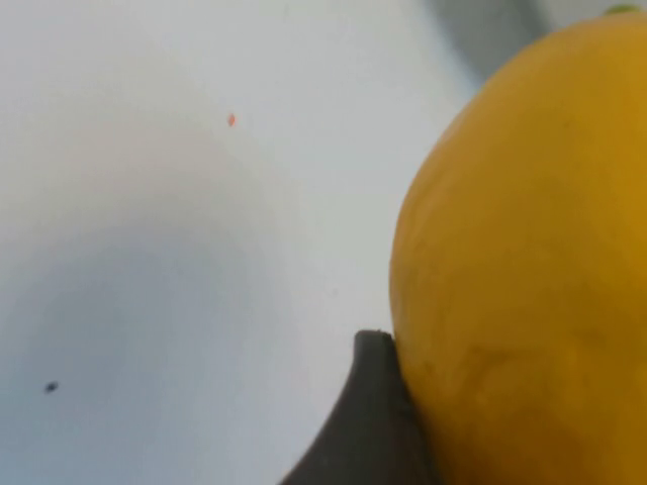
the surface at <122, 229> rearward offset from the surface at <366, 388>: 101 mm.
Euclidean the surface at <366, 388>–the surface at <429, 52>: 144 mm.
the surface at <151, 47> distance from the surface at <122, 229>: 56 mm.
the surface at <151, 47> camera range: 187 mm.
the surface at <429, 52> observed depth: 201 mm.
